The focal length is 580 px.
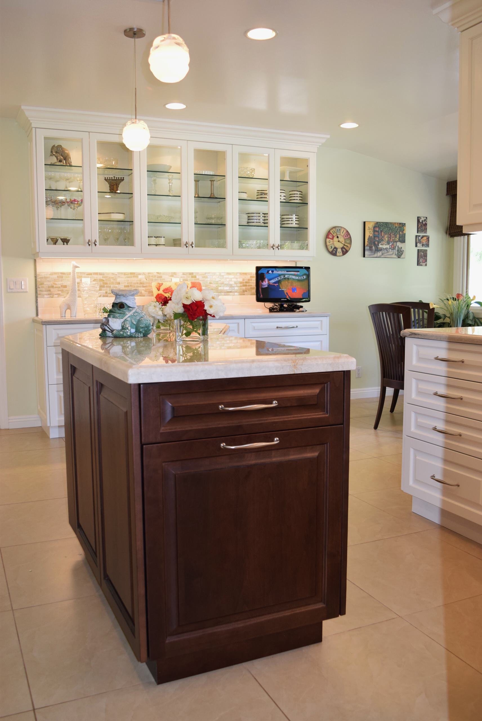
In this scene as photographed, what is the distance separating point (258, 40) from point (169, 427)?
8.50ft

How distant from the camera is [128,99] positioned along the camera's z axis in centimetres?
417

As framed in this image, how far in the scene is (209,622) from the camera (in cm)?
163

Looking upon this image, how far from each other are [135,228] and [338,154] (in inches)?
89.2

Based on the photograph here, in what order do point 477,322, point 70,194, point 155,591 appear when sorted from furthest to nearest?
point 477,322, point 70,194, point 155,591

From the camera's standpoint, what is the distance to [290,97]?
418 cm

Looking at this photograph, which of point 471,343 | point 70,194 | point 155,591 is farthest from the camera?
point 70,194

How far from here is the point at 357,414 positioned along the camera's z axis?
5.21 meters

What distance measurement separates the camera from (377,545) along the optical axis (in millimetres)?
2590

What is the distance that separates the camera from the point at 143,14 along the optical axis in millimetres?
2898

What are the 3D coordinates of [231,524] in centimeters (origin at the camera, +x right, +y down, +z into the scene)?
(-3, 46, 162)

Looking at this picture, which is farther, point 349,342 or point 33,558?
point 349,342

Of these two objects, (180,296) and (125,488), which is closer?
(125,488)

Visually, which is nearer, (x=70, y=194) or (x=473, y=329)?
(x=473, y=329)

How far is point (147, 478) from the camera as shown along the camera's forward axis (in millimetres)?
1504

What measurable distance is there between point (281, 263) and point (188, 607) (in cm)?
433

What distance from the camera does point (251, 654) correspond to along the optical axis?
1.76 metres

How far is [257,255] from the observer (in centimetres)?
518

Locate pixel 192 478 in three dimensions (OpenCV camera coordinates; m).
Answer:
(-0.13, 0.32, 1.56)

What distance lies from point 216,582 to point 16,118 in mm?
4262

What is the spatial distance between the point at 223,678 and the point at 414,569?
3.36 feet

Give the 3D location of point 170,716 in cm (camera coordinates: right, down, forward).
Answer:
(-19, 93, 153)

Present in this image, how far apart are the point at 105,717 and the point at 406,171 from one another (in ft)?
18.9
